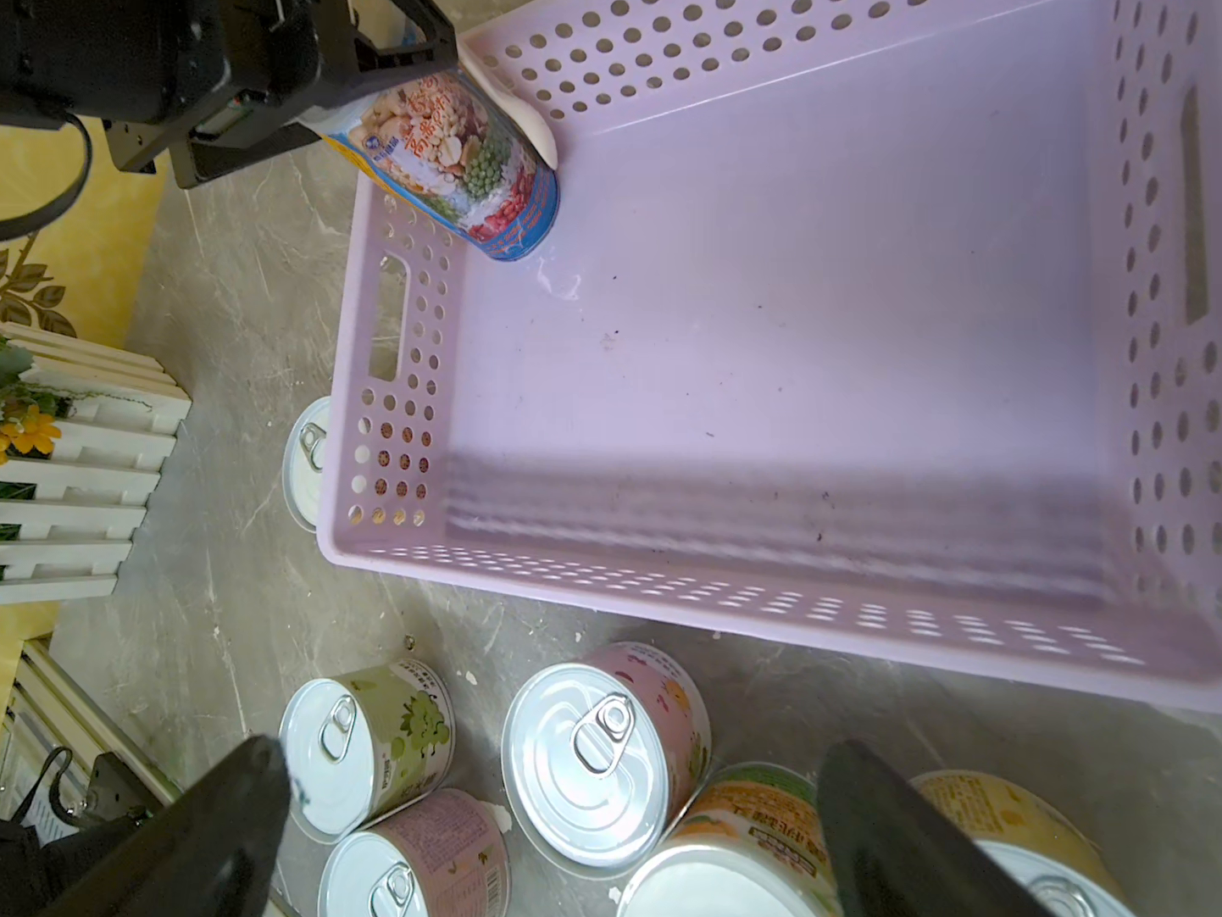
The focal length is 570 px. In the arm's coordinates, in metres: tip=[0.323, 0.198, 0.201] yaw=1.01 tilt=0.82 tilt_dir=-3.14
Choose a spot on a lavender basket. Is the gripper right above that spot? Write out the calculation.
Lavender basket: pixel (767, 629)
Going straight down, the gripper lands at: (757, 643)
Gap right in the image ≈ 0.018 m
Gap up in the image ≈ 0.013 m
Image right, in the arm's axes = (cos(yaw), sin(yaw)) = (cos(1.01), sin(1.01)) = (0.532, 0.847)
Image up, in the arm's axes = (-sin(yaw), cos(yaw)) = (-0.847, 0.532)
Move = gap right · image right + gap up · image up = 0.018 · (0.532, 0.847) + 0.013 · (-0.847, 0.532) = (-0.001, 0.022) m
Target = tip + move = (0.323, 0.198) + (-0.001, 0.022) = (0.322, 0.220) m
Length of the move = √((-0.001)² + 0.022²) = 0.022 m
Lined up (within 0.02 m)? 0.022 ≥ 0.02, so no
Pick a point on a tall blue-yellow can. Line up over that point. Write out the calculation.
Tall blue-yellow can: pixel (466, 168)
Going straight down, the gripper lands at: (757, 643)
Gap right in the image ≈ -0.111 m
Gap up in the image ≈ 0.214 m
Image right, in the arm's axes = (cos(yaw), sin(yaw)) = (cos(1.01), sin(1.01)) = (0.532, 0.847)
Image up, in the arm's axes = (-sin(yaw), cos(yaw)) = (-0.847, 0.532)
Move = gap right · image right + gap up · image up = -0.111 · (0.532, 0.847) + 0.214 · (-0.847, 0.532) = (-0.240, 0.020) m
Target = tip + move = (0.323, 0.198) + (-0.240, 0.020) = (0.083, 0.218) m
Length of the move = √((-0.240)² + 0.020²) = 0.241 m
Lined up to begin with (within 0.02 m)? 0.241 ≥ 0.02, so no
